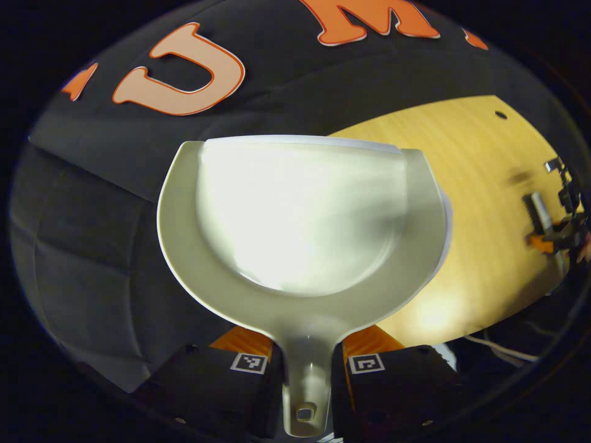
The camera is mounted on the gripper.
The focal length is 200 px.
Query: Okay, how far behind the pale dustpan at 303,215 does pixel 449,288 sit in cm? No need to be exact. Digits only.
Result: 12
Query: For this image, determine the depth of pixel 357,167. I need it in cm. No need to be exact. Digits only.
Result: 14
Query: Camera distance of pixel 233,174 in cm? No need to be exact. Digits only.
Result: 15
Query: The pale dustpan at 303,215 to pixel 357,167, how far in cm? No need to be exact. Digits only.
Result: 6
Query: What's the depth to pixel 177,260 in cm? No need to be exact. Digits only.
Result: 11
Query: Estimate depth: pixel 229,288. I need it in cm. No need to be exact. Digits only.
Result: 12
Query: Does the camera see pixel 191,134 from a shorter distance than pixel 174,186? Return a boolean.
Result: False
